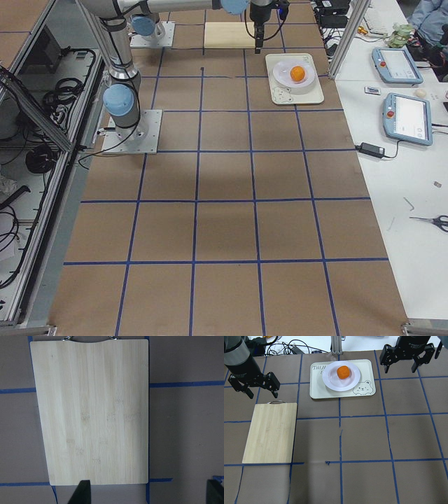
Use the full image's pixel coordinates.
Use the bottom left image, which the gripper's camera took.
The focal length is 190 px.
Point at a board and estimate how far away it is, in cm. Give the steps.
Position in the image: (92, 408)
Endpoints: (39, 415), (148, 403)
Apparent span = √((148 − 39)² + (415 − 403)²) = 110 px
Real span ≈ 24.3 cm
Distance = focal length × real span ÷ apparent span = 190 × 24.3 ÷ 110 = 42.0 cm
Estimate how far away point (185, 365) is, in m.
0.409
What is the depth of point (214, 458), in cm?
46.5
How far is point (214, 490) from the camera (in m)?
0.130
